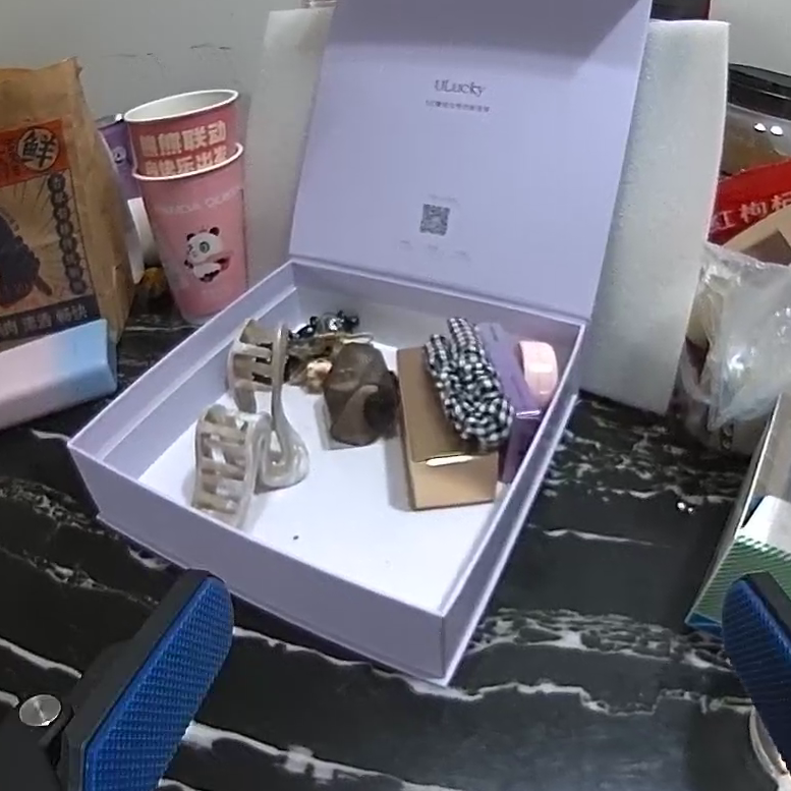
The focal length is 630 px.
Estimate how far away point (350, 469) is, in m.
0.36
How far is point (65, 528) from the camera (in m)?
0.31
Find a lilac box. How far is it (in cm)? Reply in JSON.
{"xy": [482, 64], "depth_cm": 36.7}
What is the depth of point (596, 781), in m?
0.23
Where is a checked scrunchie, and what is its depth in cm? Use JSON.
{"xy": [459, 368], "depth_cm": 32.8}
